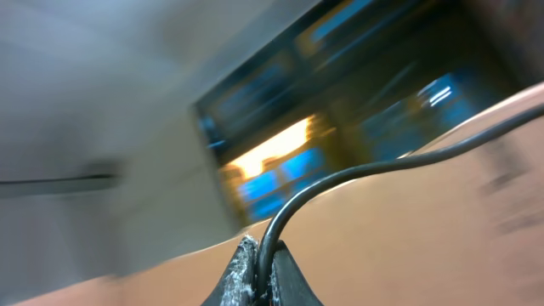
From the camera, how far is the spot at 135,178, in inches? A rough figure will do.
approximately 132 in

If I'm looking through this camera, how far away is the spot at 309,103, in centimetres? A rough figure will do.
approximately 256 cm

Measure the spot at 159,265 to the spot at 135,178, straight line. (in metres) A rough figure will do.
approximately 2.98 m

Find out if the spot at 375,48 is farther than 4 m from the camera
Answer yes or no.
no

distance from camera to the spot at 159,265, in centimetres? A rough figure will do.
approximately 69 cm

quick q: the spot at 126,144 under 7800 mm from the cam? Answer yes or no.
yes

